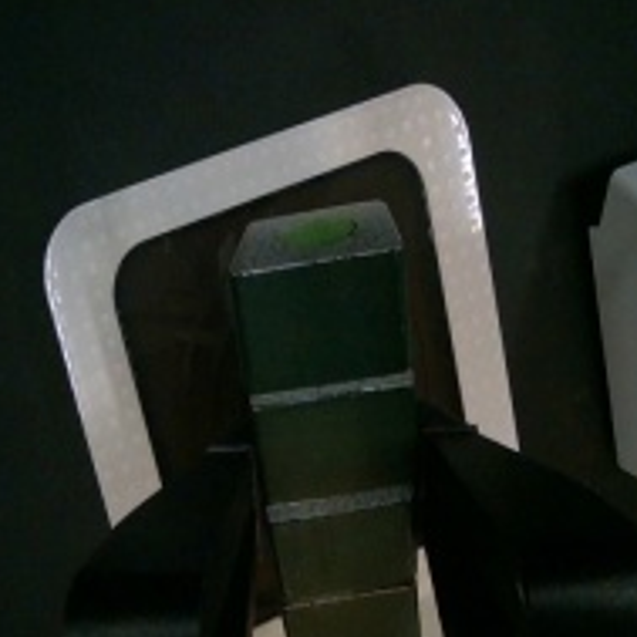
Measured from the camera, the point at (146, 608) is 0.069 meters away.
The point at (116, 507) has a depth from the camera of 0.196 meters.
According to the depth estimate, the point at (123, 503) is 0.197 meters from the camera.
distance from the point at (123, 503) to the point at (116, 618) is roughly 0.139 meters
